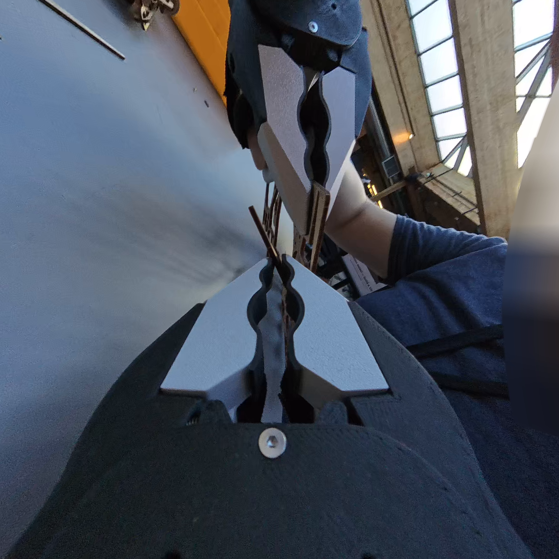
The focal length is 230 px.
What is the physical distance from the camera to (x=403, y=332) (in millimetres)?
282

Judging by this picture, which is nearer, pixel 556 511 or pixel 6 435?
pixel 6 435

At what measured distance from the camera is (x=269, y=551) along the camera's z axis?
3.7 centimetres

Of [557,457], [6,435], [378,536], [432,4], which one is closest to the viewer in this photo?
[378,536]

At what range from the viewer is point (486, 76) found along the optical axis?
10.703 feet

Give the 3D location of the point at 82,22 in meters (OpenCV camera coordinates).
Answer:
(-0.168, -0.219, 0.200)

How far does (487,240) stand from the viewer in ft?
1.151

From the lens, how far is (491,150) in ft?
12.315

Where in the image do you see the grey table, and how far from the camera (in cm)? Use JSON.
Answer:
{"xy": [90, 211], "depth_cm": 14.1}

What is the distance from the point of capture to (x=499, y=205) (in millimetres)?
4169

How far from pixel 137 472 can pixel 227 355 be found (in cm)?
3.3

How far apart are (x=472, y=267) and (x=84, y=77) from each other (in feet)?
1.491

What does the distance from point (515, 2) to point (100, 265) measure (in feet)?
21.094

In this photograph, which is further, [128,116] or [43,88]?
[128,116]

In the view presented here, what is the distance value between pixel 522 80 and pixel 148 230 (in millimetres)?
6977

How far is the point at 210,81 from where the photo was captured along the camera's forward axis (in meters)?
0.433

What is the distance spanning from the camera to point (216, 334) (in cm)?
8.1

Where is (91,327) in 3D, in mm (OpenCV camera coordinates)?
(-94, 24, 117)
